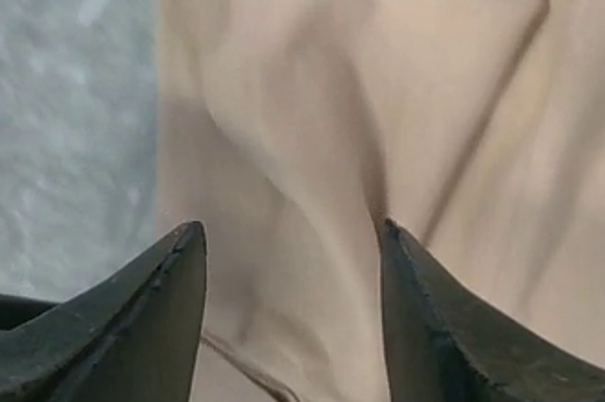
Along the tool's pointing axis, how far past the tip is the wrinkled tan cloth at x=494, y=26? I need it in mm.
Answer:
109
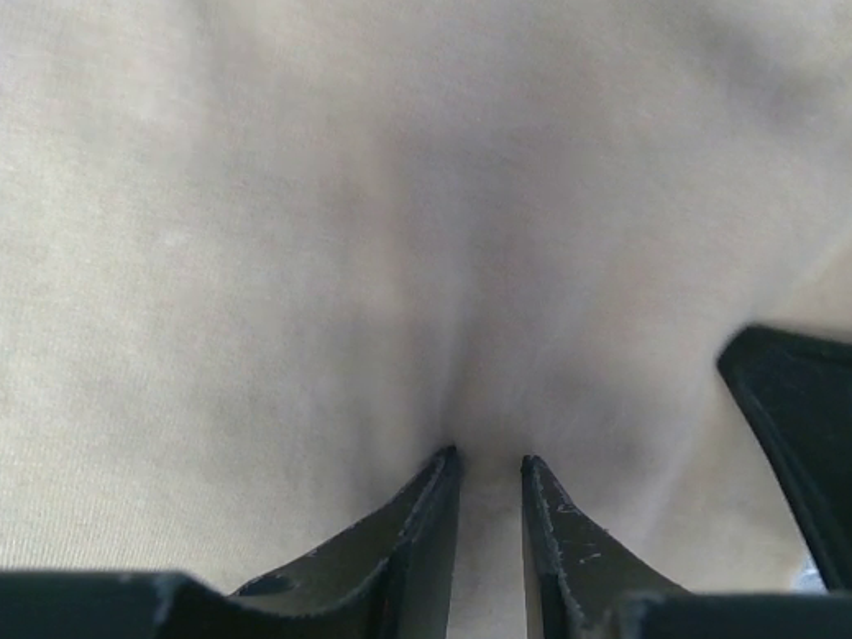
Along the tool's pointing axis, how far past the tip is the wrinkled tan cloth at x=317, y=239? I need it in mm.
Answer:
19
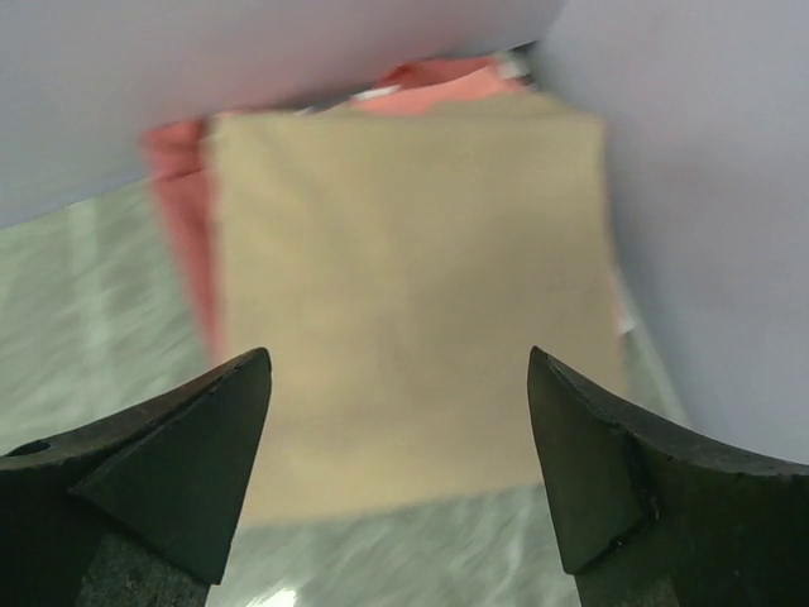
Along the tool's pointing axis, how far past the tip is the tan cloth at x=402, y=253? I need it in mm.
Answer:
122
